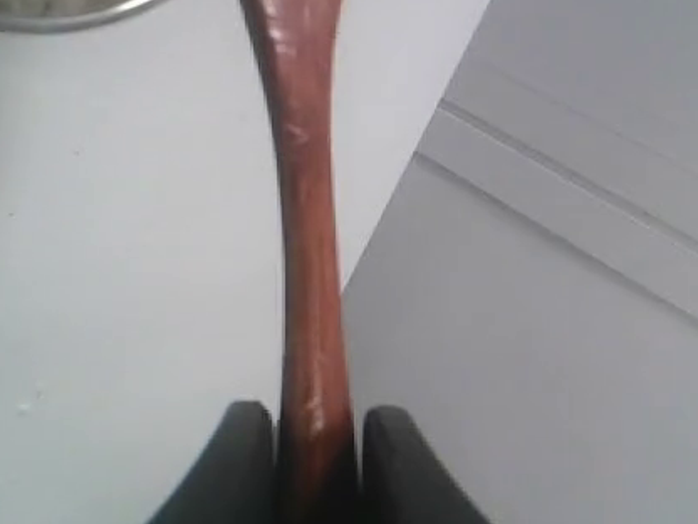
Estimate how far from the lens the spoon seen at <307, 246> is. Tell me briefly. Somewhere near 11.0 centimeters.
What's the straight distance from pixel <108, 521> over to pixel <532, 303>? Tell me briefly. Around 64.2 centimeters.
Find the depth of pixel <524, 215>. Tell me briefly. Close to 97.3 centimeters.
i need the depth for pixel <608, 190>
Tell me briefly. Close to 92.5 centimeters.
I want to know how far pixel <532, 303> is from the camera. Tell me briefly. Around 96.9 centimeters.
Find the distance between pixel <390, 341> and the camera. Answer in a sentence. I'd say 105.8 centimeters.
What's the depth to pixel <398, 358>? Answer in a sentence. It's 105.2 centimeters away.
